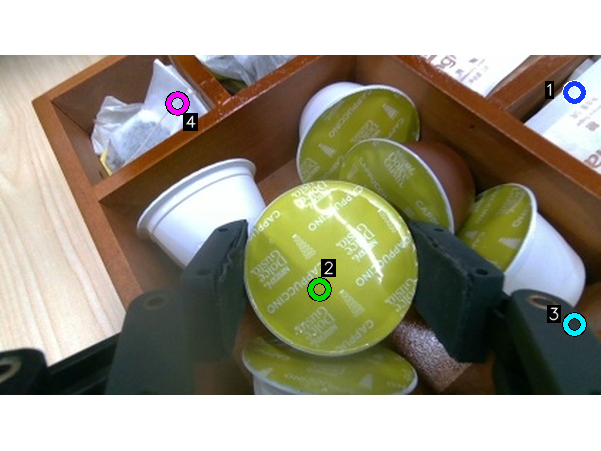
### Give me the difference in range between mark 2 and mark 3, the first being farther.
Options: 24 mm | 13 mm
24 mm

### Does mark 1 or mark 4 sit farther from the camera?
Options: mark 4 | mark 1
mark 4

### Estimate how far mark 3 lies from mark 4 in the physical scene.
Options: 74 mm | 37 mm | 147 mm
147 mm

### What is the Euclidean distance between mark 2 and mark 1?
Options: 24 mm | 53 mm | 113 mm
113 mm

